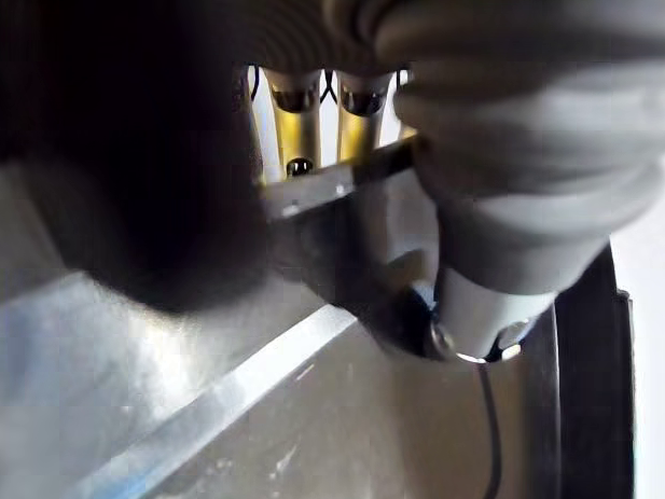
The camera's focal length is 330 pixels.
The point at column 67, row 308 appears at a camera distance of 3.2 in.
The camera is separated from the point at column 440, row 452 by 4.7 in.
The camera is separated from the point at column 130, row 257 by 3.0 in.
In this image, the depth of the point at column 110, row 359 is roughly 3.3 in.
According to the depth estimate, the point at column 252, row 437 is 3.4 in from the camera.
